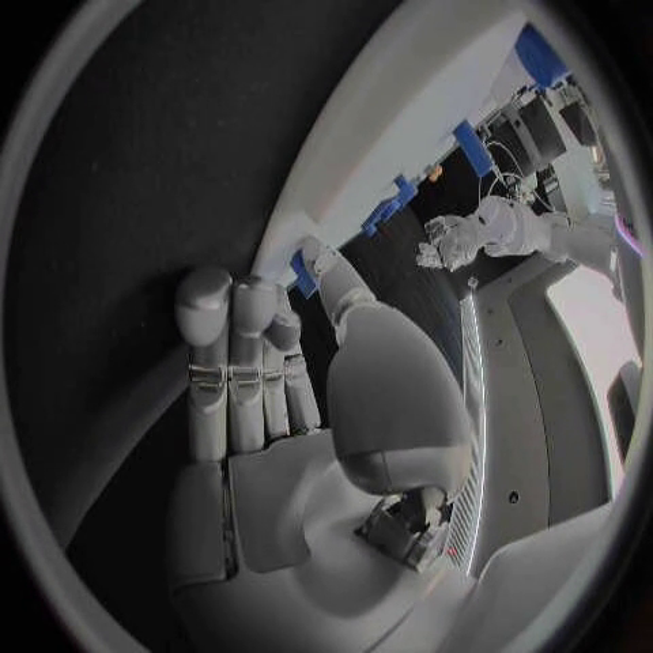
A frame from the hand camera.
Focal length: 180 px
| range to the point at [467, 289] (cm) | 230 |
| distance from camera to the point at [244, 402] (cm) | 8 |
| measured distance the point at [248, 419] to the point at [279, 237] (cm) | 7 |
| measured depth of the point at [240, 425] (cm) | 8 |
| measured depth of the point at [219, 442] (cm) | 7 |
| distance from camera to the point at [279, 237] (cm) | 9 |
